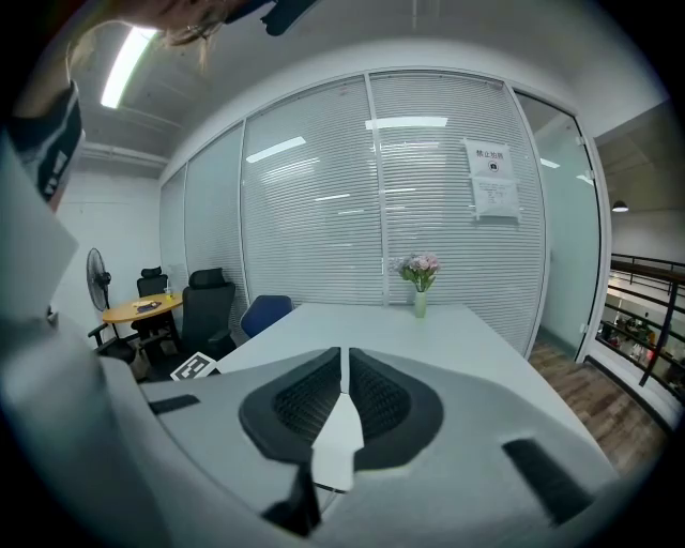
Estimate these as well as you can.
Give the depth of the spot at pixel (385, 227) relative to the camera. 0.891 m
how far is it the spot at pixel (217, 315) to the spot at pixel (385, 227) 1.411 m
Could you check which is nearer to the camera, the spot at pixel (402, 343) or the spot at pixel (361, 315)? The spot at pixel (402, 343)
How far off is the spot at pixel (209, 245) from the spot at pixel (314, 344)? 1.507 m
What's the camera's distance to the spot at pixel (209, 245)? 1.301 m
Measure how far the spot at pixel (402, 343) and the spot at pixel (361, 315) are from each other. 0.319 m
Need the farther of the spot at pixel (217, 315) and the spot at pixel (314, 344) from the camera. The spot at pixel (217, 315)
